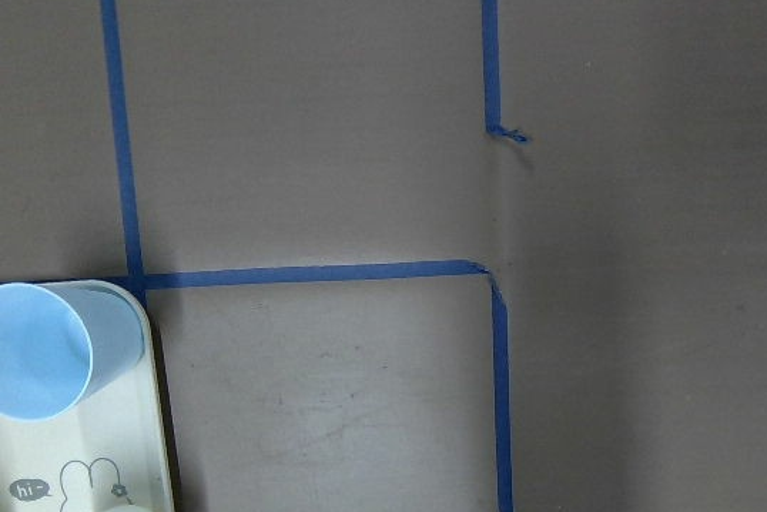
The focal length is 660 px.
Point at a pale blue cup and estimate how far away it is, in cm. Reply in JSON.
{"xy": [71, 338], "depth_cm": 44.4}
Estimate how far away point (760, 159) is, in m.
0.424
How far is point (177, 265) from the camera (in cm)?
43.9
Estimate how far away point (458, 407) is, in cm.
44.9
